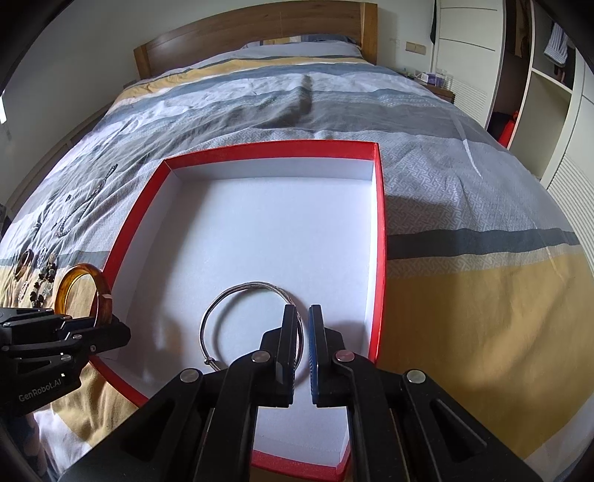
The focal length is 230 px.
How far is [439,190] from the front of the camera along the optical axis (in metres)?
0.185

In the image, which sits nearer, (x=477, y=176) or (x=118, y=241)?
(x=118, y=241)

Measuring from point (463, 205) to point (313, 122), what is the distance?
23.4cm

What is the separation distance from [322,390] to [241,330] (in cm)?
8.5

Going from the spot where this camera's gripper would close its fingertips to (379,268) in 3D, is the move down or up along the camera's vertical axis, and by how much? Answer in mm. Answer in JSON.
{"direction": "up", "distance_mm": 29}

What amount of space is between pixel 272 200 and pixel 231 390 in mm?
156

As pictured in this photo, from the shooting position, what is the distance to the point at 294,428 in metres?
0.101

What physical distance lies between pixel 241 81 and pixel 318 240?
2.444 ft

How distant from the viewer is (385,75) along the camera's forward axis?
0.579 meters

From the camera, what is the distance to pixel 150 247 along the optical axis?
7.16 inches

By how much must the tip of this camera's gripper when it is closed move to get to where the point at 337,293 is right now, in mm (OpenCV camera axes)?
(21, -11, 14)

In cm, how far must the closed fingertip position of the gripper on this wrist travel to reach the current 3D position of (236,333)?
4.7

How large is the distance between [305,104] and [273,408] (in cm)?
42.8

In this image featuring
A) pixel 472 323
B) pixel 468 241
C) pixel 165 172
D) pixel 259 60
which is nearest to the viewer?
pixel 472 323

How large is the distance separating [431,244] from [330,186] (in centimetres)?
9.5

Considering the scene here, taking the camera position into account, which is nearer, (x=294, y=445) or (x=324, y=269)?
(x=294, y=445)

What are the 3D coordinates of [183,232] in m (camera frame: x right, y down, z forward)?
(-0.107, -0.018, 0.185)

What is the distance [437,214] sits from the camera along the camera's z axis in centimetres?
16.8

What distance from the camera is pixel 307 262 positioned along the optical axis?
157mm

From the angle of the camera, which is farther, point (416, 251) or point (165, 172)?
point (165, 172)

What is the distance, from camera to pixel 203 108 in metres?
0.428

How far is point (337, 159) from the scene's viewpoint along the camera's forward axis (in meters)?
0.170

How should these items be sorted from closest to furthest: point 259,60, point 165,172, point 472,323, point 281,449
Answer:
point 281,449
point 472,323
point 165,172
point 259,60

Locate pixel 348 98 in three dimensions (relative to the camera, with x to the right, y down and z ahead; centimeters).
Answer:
(9.0, -30.6, 37.3)

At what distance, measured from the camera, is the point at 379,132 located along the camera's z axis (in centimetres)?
26.2

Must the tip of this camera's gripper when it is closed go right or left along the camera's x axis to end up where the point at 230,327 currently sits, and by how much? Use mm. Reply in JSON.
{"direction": "left", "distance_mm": 48}

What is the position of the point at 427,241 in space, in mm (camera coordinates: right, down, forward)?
(94, -9, 154)
